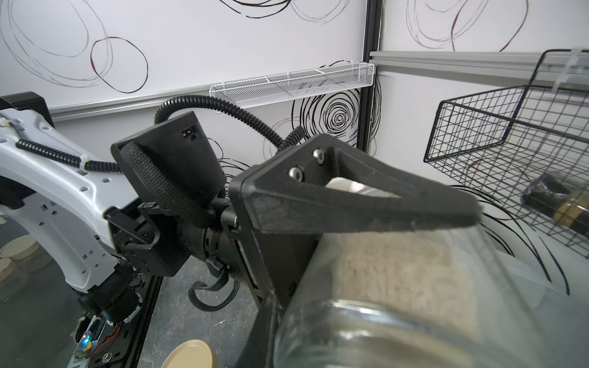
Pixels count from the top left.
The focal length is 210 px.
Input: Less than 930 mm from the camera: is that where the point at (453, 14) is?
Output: yep
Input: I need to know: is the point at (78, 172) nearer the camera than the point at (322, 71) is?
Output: yep
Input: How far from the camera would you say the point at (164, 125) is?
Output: 136 mm
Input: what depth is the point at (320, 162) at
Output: 103 mm
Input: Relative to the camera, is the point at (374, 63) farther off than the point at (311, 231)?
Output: yep
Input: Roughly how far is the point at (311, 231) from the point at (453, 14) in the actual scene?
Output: 563 mm
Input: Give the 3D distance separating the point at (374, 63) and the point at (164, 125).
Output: 647 mm
